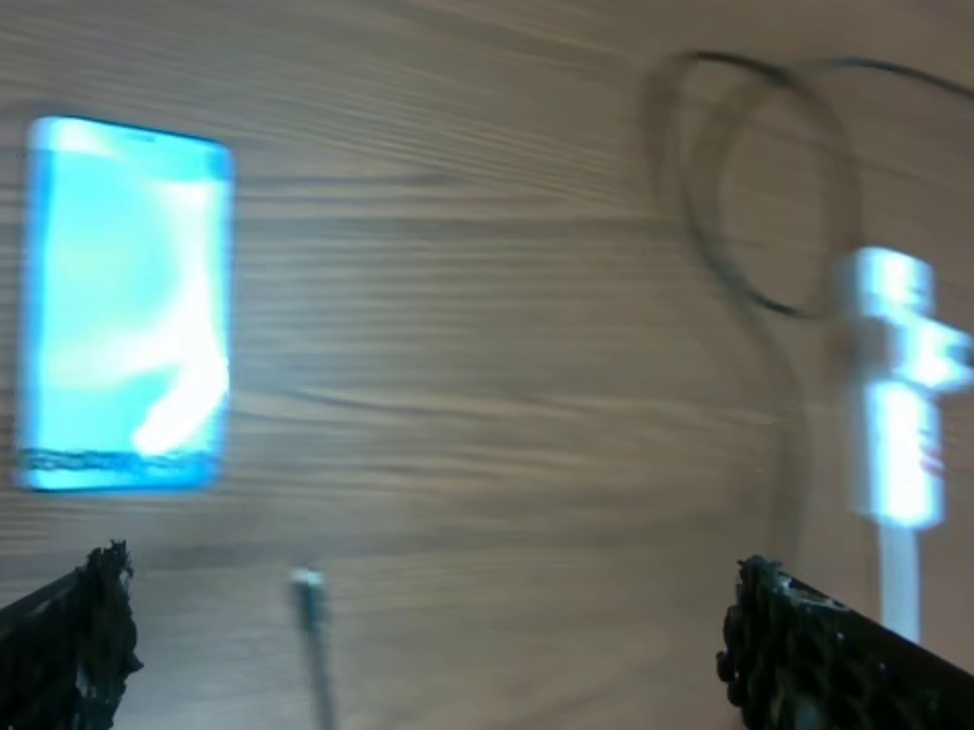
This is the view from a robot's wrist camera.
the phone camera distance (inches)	11.1
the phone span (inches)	6.1
